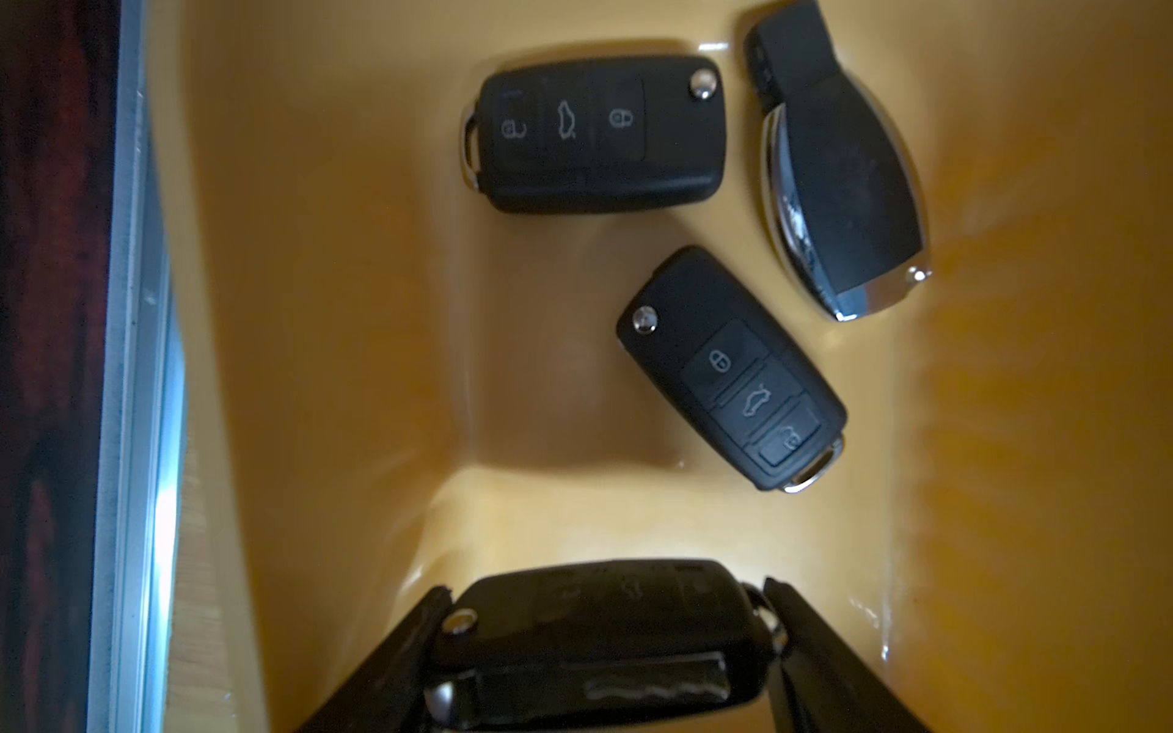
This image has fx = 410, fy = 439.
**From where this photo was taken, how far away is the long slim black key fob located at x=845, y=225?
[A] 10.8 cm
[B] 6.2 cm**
[A]

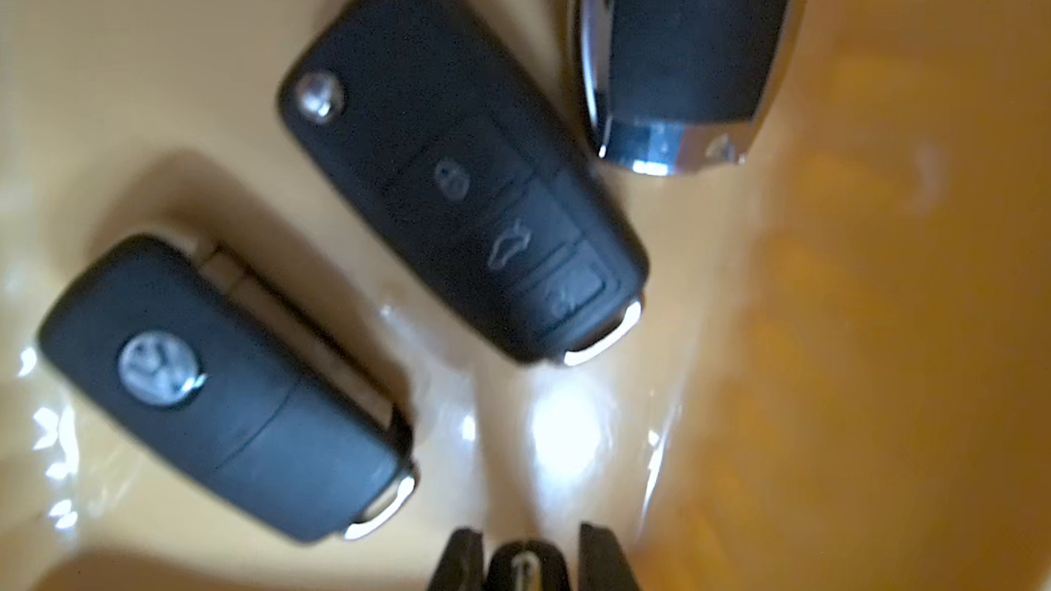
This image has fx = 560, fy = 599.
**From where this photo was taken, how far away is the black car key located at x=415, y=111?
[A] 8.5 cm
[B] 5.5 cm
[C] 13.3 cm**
[A]

